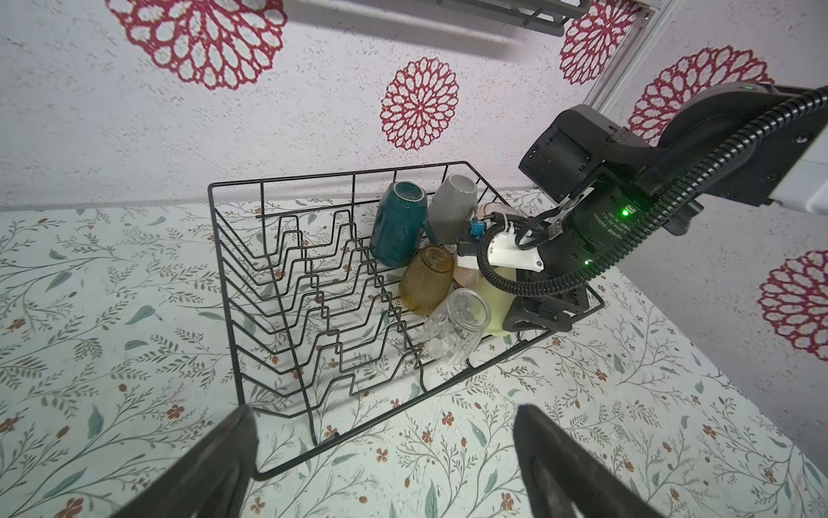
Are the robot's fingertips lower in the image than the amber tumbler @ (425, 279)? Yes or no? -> Yes.
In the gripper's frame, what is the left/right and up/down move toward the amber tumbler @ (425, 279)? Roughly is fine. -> 4 centimetres to the right, 12 centimetres down.
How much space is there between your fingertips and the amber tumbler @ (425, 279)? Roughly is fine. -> 30 centimetres.
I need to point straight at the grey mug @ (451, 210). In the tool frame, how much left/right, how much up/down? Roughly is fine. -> 10 centimetres to the right, 7 centimetres down.
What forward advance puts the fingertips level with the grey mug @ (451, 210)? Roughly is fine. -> 41 centimetres.
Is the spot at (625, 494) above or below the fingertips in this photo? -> In the photo, the spot at (625, 494) is below the fingertips.
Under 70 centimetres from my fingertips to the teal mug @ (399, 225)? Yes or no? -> Yes.
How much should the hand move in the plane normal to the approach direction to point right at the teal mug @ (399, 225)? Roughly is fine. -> 1 centimetre to the right, 6 centimetres down.
